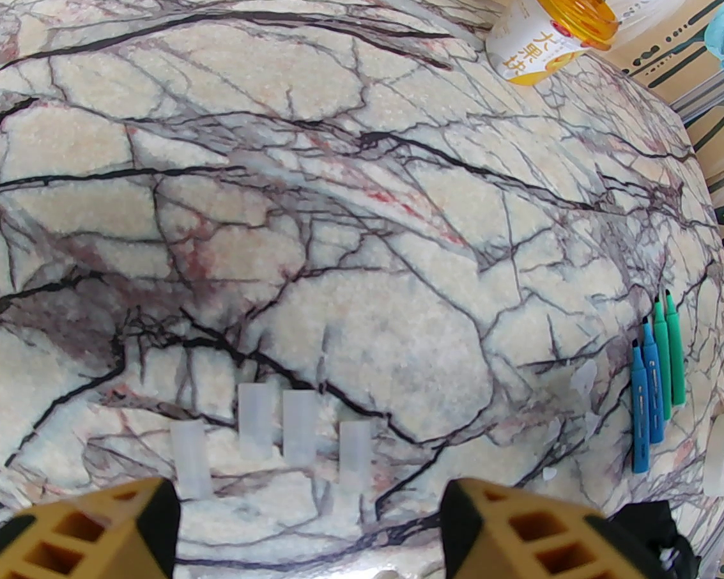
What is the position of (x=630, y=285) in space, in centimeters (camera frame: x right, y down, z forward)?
(24.6, -0.4, 32.6)

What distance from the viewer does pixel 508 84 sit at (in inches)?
12.59

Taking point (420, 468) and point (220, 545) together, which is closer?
point (220, 545)

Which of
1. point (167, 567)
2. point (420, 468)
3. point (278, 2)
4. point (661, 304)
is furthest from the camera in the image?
point (661, 304)

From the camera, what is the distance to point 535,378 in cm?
25.8

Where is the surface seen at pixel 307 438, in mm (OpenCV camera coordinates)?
(-25, 71, 196)

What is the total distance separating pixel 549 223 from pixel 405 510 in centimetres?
22.0

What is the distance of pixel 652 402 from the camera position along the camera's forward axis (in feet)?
0.985

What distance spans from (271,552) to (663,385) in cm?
35.8

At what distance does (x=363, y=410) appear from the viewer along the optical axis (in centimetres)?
21.0

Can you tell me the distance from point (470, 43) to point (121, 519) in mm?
391

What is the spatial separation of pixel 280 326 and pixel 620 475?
0.308 metres

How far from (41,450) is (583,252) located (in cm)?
37.7

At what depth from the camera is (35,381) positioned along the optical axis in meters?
0.151

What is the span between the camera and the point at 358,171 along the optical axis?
0.786 ft

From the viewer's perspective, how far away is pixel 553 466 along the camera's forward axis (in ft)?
0.823

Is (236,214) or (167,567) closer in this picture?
(167,567)

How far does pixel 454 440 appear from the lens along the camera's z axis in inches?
8.89

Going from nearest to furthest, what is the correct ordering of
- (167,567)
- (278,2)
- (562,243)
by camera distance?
(167,567) < (278,2) < (562,243)

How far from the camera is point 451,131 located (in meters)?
0.276

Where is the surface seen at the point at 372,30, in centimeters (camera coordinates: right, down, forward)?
(1.3, -19.3, 27.6)

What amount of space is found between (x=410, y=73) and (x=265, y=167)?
0.456 ft

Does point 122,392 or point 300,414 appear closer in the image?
point 122,392
